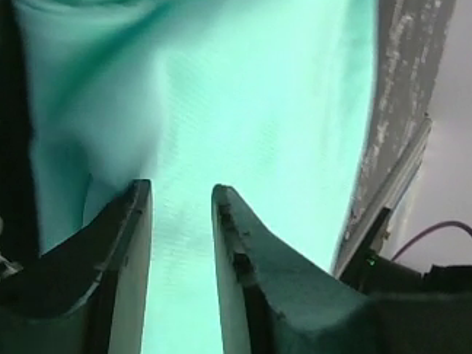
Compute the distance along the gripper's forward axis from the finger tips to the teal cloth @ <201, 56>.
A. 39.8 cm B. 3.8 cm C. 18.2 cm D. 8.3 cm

B

